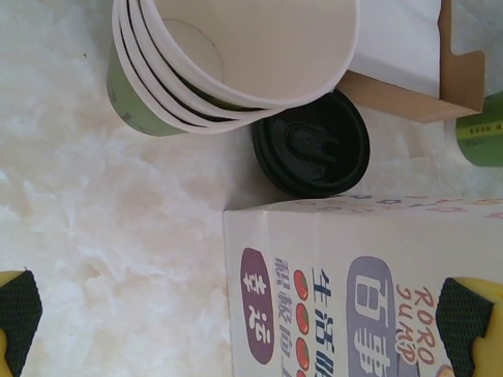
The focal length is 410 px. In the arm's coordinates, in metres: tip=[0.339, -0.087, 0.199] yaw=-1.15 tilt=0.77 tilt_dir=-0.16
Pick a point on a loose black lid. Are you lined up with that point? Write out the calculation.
Loose black lid: pixel (313, 143)
Spot straight below the gripper: (100, 242)
Error right in the image: about 0.146 m
Error up in the image: about 0.070 m
Image right, in the arm's axes = (cos(yaw), sin(yaw)) = (cos(-1.15), sin(-1.15)) = (0.408, -0.913)
Image up, in the arm's axes = (-sin(yaw), cos(yaw)) = (0.913, 0.408)
Move = error right * image right + error up * image up = 0.146 * (0.408, -0.913) + 0.070 * (0.913, 0.408) = (0.123, -0.105) m
Goal = tip + move = (0.339, -0.087) + (0.123, -0.105) = (0.462, -0.192) m
Length of the move = sqrt(0.123^2 + (-0.105)^2) = 0.162 m
Lined up (within 0.02 m)? 0.162 >= 0.02, so no
